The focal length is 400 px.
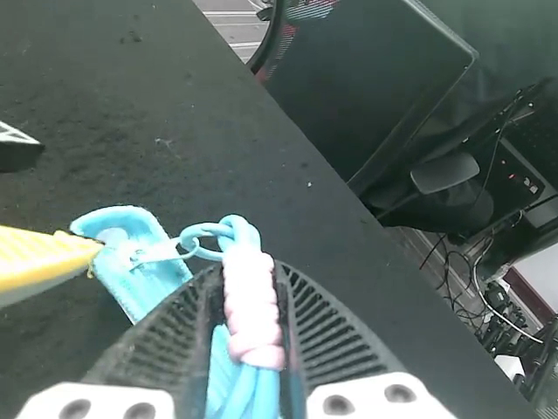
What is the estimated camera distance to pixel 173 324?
0.097 m

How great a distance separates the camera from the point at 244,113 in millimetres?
514

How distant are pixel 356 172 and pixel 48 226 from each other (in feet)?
1.911

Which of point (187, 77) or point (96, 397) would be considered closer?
point (96, 397)

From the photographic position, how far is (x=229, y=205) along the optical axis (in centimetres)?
43.0

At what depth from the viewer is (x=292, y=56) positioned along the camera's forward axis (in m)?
0.755

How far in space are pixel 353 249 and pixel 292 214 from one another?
0.084 metres

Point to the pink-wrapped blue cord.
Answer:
[251, 301]

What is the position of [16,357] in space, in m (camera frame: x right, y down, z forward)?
(-0.191, 0.108, 0.286)

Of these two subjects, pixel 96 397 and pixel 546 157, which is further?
pixel 546 157

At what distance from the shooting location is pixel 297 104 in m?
0.794

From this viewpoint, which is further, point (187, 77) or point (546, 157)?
point (546, 157)

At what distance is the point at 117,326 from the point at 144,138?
0.203m

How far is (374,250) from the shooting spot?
485mm

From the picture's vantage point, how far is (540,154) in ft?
4.443

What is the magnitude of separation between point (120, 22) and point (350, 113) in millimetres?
408

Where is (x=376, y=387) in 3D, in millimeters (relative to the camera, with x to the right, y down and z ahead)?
(19, 35, 78)

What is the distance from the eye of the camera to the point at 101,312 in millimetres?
325
